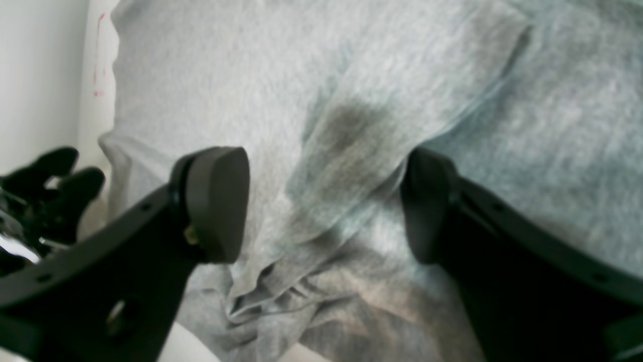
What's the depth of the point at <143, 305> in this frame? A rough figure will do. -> Roughly 0.07 m.
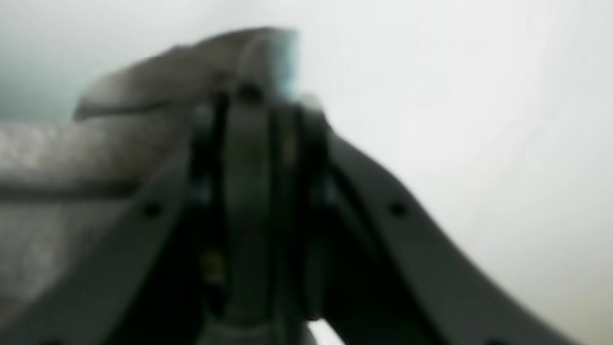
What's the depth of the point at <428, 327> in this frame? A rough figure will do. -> Roughly 0.07 m.
